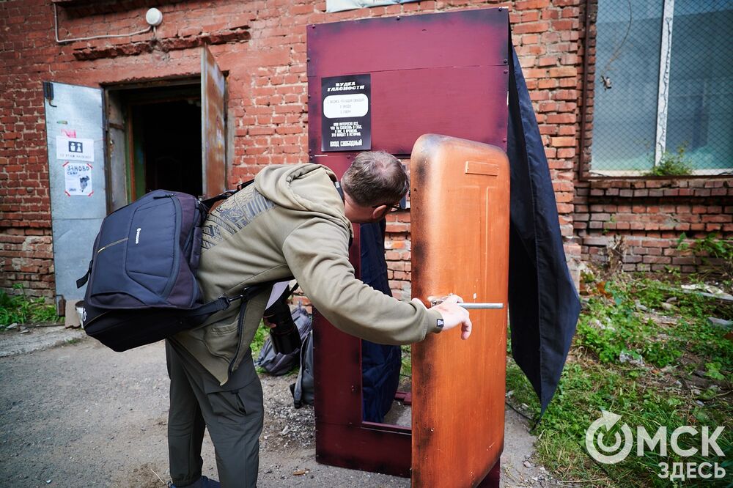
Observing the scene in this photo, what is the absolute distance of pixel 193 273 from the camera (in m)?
1.54

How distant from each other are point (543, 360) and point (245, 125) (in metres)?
3.62

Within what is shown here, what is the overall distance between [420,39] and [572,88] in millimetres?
2224

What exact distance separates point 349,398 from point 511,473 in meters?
0.94

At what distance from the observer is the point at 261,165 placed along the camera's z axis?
4.55 m

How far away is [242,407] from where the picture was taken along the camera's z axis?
1.69 m

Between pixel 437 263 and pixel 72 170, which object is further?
pixel 72 170

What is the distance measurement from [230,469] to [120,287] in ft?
2.68

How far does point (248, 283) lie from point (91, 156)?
4.37 meters

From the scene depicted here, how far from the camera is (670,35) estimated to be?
456 centimetres

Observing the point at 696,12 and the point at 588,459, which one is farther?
the point at 696,12

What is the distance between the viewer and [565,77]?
3727mm

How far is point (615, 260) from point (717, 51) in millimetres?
2362

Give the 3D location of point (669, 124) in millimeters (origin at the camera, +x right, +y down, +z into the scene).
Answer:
(3212, -1270, 4648)

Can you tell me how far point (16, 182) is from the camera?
5.36 metres

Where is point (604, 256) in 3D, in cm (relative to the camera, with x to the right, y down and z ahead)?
(254, 14, 469)

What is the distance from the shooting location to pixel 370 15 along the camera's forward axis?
414cm

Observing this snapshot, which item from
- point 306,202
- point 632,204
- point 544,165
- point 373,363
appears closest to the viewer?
point 306,202

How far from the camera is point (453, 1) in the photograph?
3.94 meters

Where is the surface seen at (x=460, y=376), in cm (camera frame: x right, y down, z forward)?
(34, 48, 160)

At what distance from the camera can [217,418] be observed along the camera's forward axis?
1696mm

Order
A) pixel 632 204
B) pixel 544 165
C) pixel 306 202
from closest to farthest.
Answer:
pixel 306 202 < pixel 544 165 < pixel 632 204

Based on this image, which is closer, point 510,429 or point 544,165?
point 544,165
